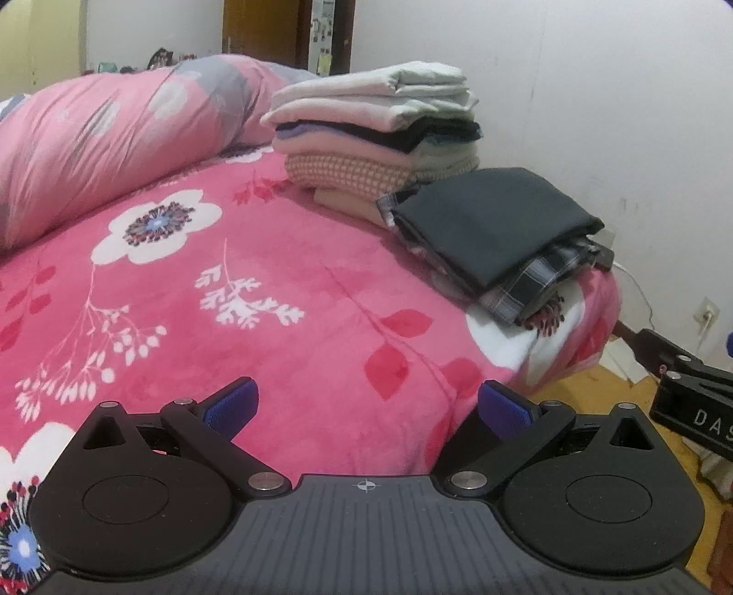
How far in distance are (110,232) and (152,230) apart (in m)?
0.097

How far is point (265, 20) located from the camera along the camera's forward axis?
1732 mm

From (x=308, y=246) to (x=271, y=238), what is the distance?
0.209 feet

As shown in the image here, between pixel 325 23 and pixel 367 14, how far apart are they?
103.1cm

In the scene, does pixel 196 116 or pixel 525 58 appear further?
pixel 525 58

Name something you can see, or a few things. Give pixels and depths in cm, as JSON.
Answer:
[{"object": "rolled pink duvet", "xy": [101, 137], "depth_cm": 47.2}, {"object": "folded dark grey garment", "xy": [495, 219], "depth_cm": 37.0}, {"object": "pink floral blanket", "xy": [274, 284], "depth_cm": 39.1}]

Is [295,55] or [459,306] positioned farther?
[295,55]

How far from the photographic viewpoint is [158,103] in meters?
0.552

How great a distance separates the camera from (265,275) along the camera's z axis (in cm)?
40.8

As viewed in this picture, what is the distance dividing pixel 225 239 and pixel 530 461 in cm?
50.3

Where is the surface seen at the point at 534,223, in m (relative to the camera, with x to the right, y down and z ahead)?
(0.196, -0.094, 0.367)

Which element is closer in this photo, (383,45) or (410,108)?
(410,108)

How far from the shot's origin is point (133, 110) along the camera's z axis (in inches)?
20.37

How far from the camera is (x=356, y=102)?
0.390 metres

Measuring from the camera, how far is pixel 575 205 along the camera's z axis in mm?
422

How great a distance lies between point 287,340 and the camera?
12.62 inches

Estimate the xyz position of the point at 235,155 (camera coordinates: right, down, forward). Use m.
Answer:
(-0.343, -0.377, 0.784)

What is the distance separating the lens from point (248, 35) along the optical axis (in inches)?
67.24
